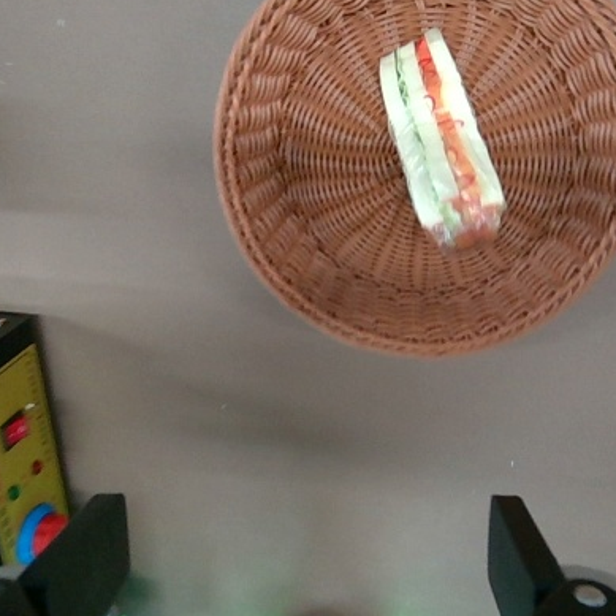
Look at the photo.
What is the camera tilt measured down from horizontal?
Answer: About 64°.
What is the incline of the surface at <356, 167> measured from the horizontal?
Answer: About 6°.
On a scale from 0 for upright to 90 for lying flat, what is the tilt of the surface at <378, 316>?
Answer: About 30°.
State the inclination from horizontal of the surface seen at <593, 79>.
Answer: About 61°.
